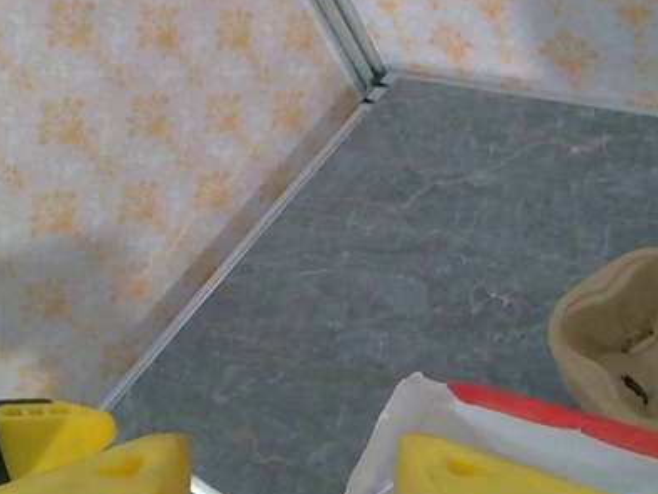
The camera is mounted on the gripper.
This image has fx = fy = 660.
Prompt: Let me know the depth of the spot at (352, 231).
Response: Maybe 666 mm.

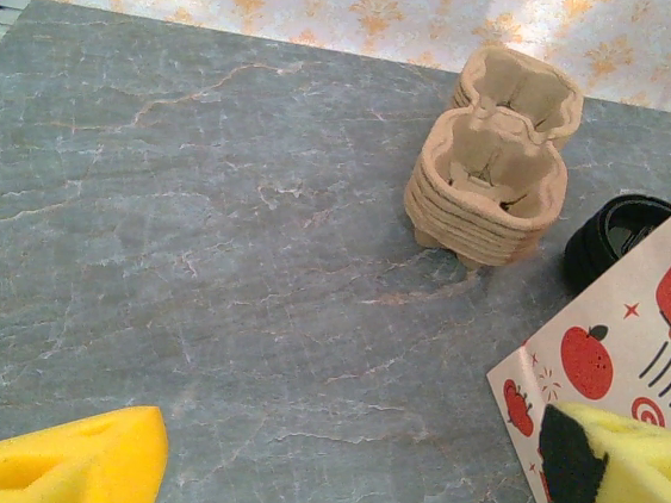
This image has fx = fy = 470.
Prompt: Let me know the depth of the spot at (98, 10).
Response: Maybe 501 mm.

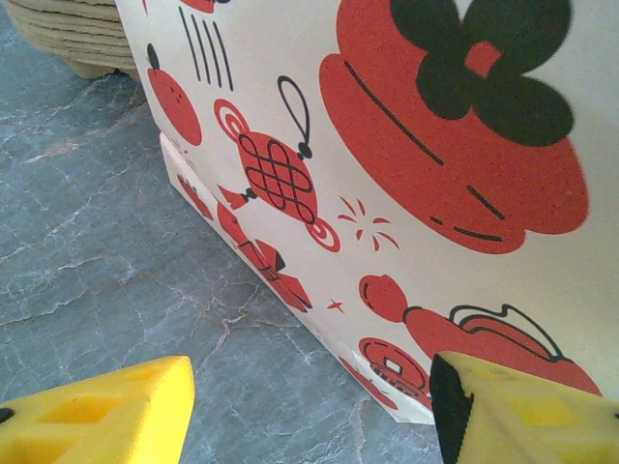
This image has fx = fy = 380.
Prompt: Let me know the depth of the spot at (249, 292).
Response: Maybe 240 mm.

